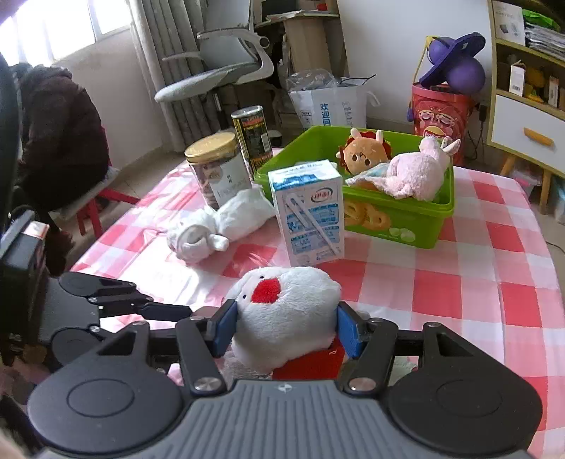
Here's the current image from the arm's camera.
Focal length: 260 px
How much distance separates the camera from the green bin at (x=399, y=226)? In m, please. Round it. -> I'd estimate 0.27 m.
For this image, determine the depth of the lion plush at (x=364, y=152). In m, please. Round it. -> The lion plush at (x=364, y=152) sits about 0.35 m away.
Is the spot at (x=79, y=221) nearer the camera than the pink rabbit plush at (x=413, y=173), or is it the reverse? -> The pink rabbit plush at (x=413, y=173) is nearer the lens.
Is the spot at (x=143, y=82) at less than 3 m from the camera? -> Yes
